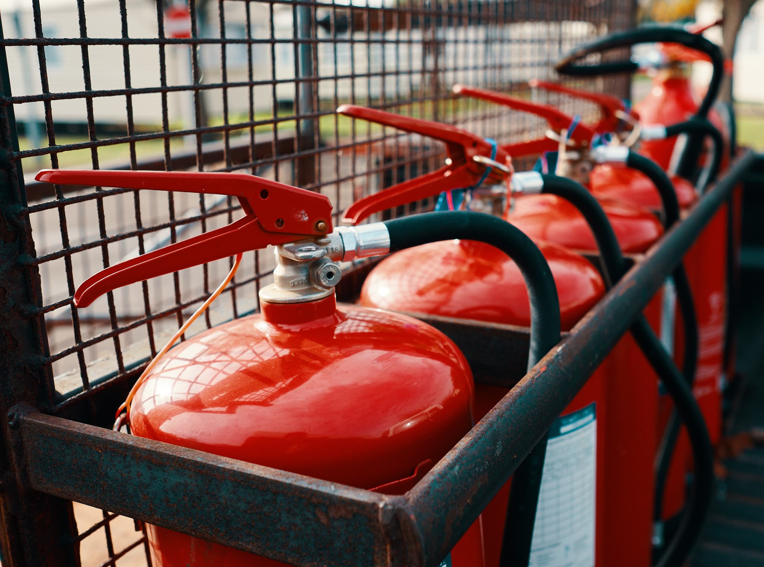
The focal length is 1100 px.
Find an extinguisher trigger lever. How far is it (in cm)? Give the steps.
Position in the image: (233, 238)
Edge pixels: (38, 179), (329, 209)
Span in the image = sqrt((329 - 38)**2 + (209 - 179)**2) = 293 px
Real span ~ 15.0 cm
Depth = focal length * real span / span in the image = 1100 * 15.0 / 293 = 56.3 cm
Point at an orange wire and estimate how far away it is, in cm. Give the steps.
Position in the image: (177, 338)
Edge pixels: (115, 416), (241, 255)
Span in the image = sqrt((241 - 115)**2 + (416 - 255)**2) = 204 px
Real span ~ 11.2 cm
Depth = focal length * real span / span in the image = 1100 * 11.2 / 204 = 60.4 cm
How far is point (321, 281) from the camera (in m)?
0.599
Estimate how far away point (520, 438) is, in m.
0.560
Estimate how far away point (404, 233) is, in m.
0.595
